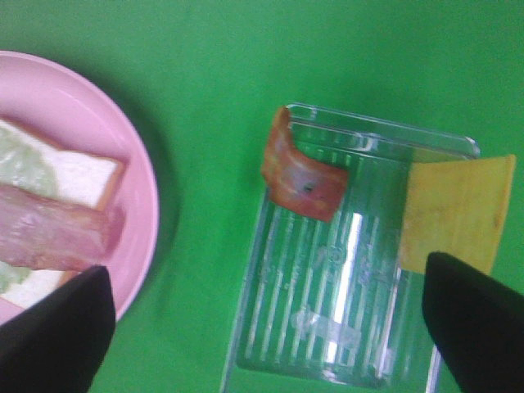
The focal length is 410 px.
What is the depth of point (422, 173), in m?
0.30
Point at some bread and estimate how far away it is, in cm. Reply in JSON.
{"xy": [35, 165], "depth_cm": 26.4}
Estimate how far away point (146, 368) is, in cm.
29.3
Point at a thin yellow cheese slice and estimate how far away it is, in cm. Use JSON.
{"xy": [457, 201], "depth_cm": 26.6}
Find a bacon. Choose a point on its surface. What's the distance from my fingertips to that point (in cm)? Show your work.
Where the fingertips would meet: pixel (262, 287), depth ≈ 12.0 cm
Bacon: pixel (46, 233), depth ≈ 25.8 cm
Ahead = object depth - fingertip depth = 25.8 - 12.0 = 13.8 cm
Right of the fingertips ≈ -13.5 cm
Down from the fingertips ≈ 0.2 cm
Total distance = √(ahead² + right² + down²) = √(13.8² + (-13.5)² + 0.2²) = 19.3 cm
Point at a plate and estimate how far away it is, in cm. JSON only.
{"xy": [44, 96], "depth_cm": 28.1}
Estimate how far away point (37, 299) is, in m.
0.26
